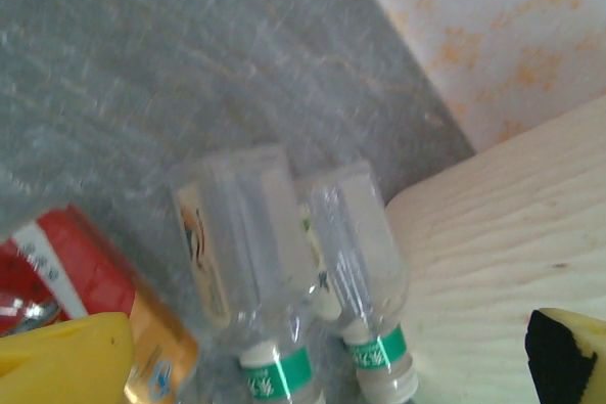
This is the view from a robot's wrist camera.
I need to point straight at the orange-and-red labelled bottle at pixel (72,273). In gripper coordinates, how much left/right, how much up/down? Move the gripper 9.6 cm to the left and 2.4 cm down.
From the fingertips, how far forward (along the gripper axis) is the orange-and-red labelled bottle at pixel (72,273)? About 4.9 cm.
